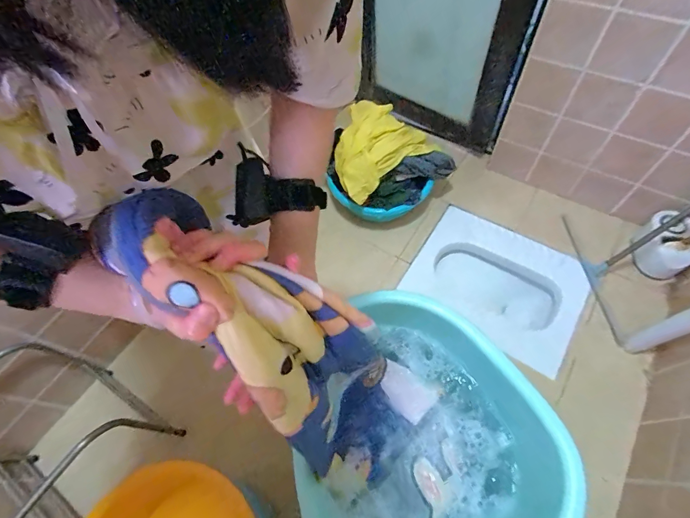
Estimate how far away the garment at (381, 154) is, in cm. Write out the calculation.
Edges: (344, 191), (424, 132)
Actual span ≈ 31.8 cm
Apparent span = √((424 − 344)² + (191 − 132)²) = 99 px
Focal length ≈ 360 px
Distance = focal length × actual span ÷ apparent span = 360 × 31.8 ÷ 99 = 115.6 cm
